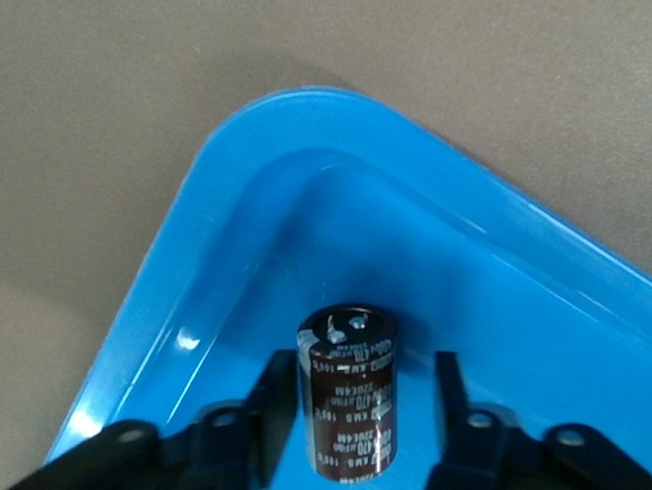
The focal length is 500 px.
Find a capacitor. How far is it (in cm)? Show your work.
Location: (349, 370)
Edge pixels: (346, 305), (348, 483)
Size in pixels = √((348 − 346)² + (483 − 305)²) = 178 px
True size ≈ 5.1 cm
Distance from the camera = focal length × true size ÷ size in pixels = 500 × 5.1 ÷ 178 = 14.3 cm
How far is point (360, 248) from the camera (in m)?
0.156
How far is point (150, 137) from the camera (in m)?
0.154
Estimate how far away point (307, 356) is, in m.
0.138
